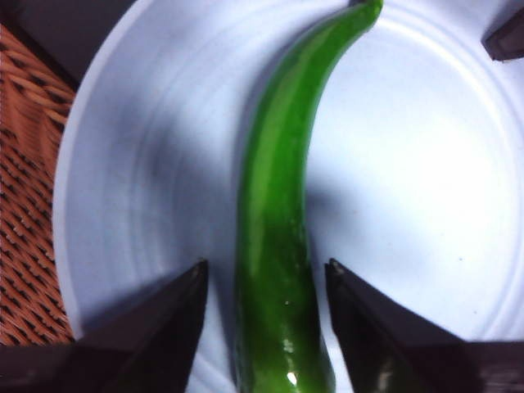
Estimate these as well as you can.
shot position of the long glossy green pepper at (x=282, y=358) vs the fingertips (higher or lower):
lower
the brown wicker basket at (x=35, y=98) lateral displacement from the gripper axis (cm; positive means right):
-9.7
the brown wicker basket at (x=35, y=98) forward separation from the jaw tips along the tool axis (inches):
1.8
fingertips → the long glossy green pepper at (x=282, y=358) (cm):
3.3
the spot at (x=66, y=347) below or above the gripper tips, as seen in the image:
below
